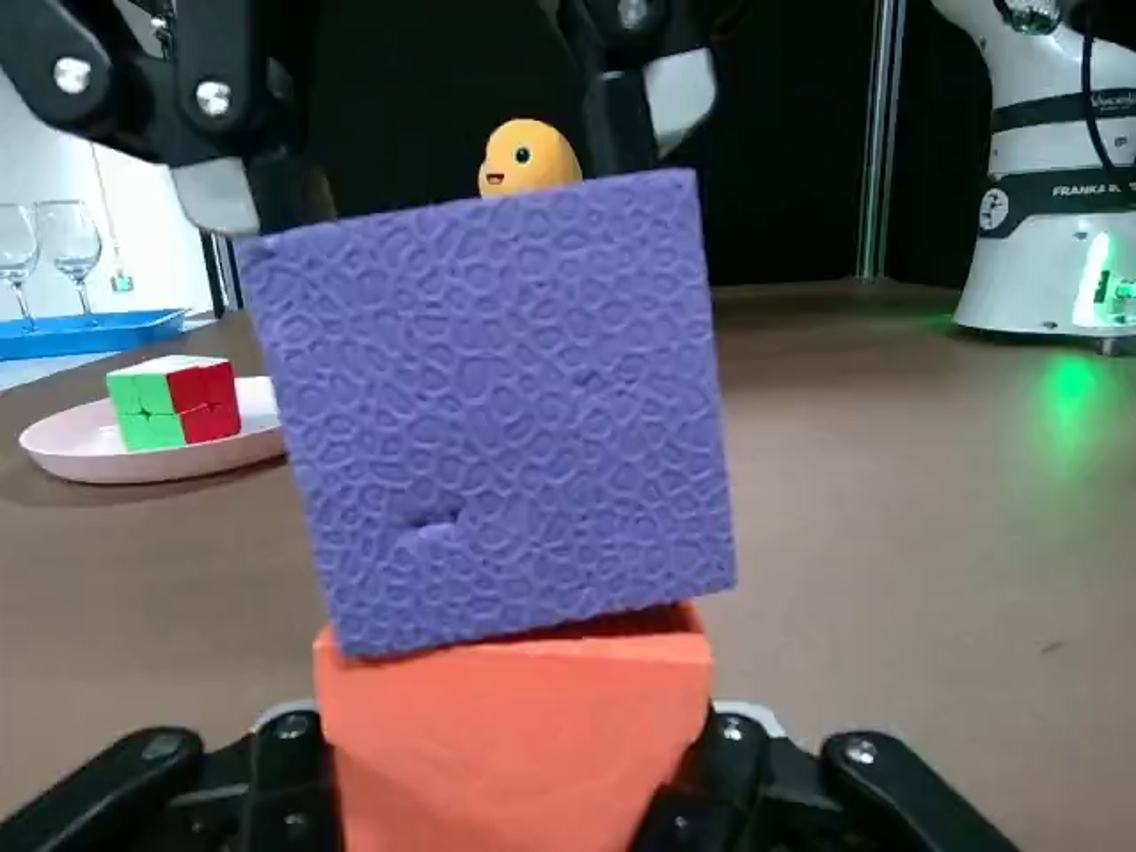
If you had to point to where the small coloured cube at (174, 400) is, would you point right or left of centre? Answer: Left.
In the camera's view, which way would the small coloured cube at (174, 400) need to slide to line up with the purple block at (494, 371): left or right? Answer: Right.
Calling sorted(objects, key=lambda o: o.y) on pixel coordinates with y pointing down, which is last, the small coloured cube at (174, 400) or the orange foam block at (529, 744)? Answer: The orange foam block.
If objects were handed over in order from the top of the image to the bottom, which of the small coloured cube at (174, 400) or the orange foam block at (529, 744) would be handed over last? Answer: The orange foam block.
